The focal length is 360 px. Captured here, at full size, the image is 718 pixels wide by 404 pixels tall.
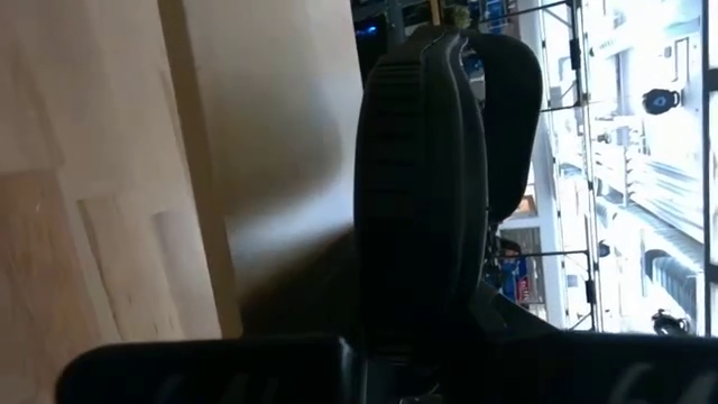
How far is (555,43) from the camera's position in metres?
3.884

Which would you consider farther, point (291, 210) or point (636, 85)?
point (636, 85)

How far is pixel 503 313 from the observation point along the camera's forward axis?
6.6 centimetres

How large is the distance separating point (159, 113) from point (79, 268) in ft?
0.433

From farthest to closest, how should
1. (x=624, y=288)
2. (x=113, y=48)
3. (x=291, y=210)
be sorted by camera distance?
(x=624, y=288) → (x=113, y=48) → (x=291, y=210)

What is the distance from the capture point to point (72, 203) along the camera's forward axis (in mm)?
222

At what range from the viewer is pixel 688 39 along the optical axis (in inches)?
131.72

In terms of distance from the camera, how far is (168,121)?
29.8cm

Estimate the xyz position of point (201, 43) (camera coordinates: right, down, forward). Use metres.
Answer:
(-0.065, -0.063, 0.141)

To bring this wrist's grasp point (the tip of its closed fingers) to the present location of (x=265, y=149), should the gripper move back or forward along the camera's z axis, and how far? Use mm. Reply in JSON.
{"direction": "forward", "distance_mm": 63}

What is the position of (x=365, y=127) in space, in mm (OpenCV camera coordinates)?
(0, -15, 74)

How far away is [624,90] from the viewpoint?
12.381 feet

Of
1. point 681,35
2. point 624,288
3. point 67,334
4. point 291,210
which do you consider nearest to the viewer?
point 291,210

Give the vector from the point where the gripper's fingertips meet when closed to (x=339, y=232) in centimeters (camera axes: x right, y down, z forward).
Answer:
(-2.8, 0.2, 13.3)

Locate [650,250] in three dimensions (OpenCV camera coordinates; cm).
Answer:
(282.6, 47.9, 357.4)

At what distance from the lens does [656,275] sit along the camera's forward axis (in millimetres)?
3448

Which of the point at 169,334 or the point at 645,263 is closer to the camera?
the point at 169,334

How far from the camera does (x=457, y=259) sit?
0.072 metres

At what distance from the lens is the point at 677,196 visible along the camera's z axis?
340.7 centimetres

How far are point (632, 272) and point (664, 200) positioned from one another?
799mm

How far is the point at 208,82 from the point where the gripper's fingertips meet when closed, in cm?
10.3

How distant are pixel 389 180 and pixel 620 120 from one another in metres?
4.681

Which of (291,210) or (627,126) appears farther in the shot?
(627,126)

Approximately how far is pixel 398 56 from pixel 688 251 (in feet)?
14.136

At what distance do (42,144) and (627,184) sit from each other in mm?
4644

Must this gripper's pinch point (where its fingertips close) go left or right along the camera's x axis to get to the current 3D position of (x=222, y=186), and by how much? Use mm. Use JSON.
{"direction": "left", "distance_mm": 67}

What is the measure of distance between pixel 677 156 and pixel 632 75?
95.1 cm
